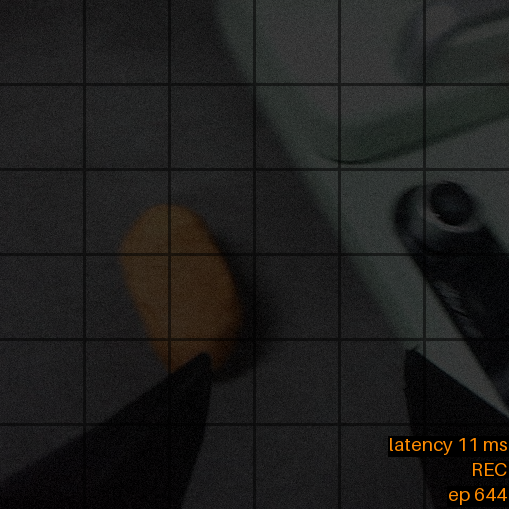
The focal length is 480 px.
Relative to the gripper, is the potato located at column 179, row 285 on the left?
Yep.
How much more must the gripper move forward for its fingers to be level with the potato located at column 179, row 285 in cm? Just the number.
10.9
